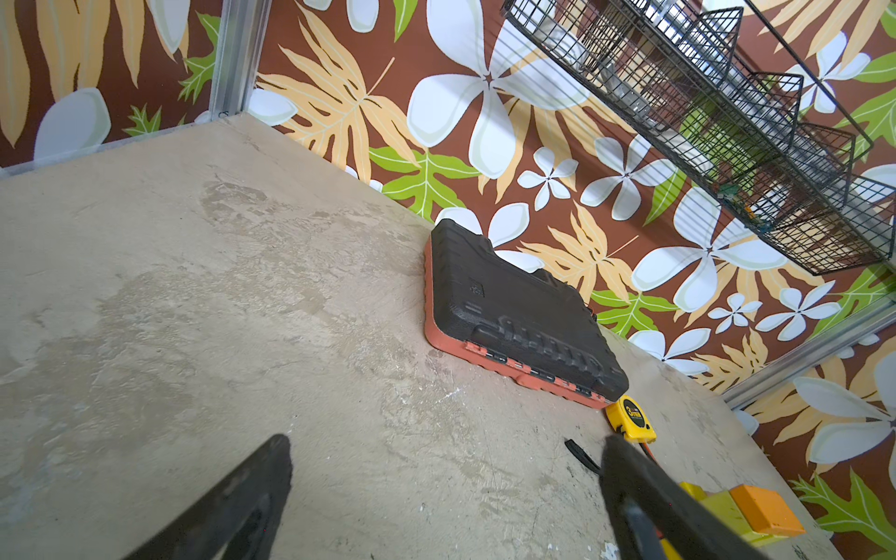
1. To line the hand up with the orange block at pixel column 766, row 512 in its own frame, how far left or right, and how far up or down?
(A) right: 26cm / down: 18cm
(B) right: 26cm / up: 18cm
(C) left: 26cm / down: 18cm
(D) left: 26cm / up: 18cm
A
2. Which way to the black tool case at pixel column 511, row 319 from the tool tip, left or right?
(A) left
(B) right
B
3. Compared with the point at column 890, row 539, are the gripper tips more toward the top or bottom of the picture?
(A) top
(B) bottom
A
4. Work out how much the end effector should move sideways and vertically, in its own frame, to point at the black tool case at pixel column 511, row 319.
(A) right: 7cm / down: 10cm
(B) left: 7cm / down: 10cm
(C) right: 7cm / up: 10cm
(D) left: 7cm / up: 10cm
A
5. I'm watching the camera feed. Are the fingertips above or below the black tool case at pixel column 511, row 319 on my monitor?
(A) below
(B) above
A
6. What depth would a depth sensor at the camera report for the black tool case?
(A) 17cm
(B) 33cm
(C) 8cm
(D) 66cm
B
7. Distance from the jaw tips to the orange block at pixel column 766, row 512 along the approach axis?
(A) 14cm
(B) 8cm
B
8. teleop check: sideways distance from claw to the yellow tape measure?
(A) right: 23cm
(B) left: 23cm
A
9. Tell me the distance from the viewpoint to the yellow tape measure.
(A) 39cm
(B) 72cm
A
